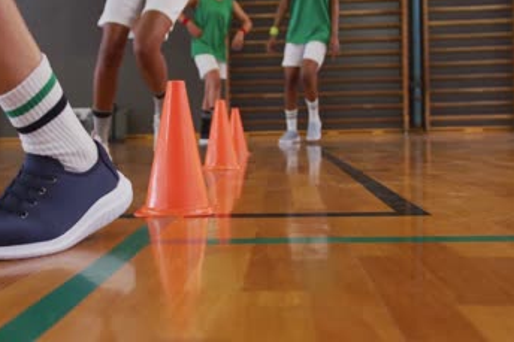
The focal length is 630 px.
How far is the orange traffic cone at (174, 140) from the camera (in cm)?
155.4
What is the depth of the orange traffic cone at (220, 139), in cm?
285.9
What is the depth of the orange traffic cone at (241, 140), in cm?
419.5
